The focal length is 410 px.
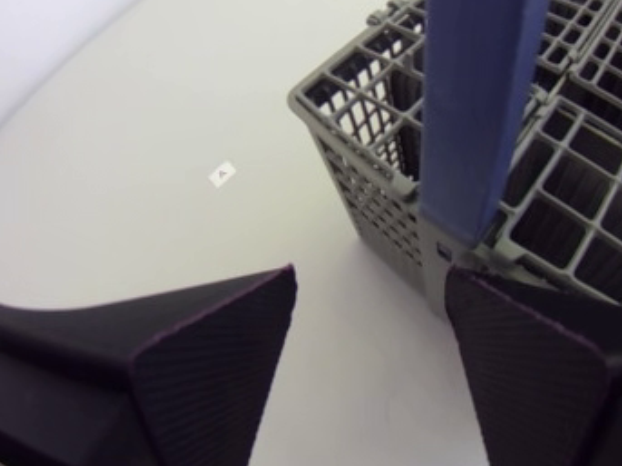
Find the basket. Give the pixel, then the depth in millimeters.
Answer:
[588, 129], 105 millimeters

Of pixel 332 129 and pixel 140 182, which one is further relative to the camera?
pixel 140 182

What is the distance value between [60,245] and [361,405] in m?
0.27

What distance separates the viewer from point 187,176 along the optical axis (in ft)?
0.98

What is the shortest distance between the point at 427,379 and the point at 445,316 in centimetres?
3.4

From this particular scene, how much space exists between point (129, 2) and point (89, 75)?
5.92 inches

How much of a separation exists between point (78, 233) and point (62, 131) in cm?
15.2

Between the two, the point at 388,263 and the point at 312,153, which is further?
the point at 312,153

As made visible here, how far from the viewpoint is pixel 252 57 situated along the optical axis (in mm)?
340

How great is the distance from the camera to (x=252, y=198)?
272mm

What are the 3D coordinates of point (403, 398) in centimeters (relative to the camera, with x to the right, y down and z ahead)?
(4.4, 8.6, 19.5)

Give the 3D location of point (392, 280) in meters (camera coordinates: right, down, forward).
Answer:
(0.044, 0.026, 0.223)

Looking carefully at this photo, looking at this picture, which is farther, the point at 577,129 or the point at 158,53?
the point at 158,53

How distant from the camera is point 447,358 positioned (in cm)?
19.7

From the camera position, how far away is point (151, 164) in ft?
1.04

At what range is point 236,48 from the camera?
0.35 meters

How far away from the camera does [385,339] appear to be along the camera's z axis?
0.21 m

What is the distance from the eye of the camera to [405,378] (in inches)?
7.82
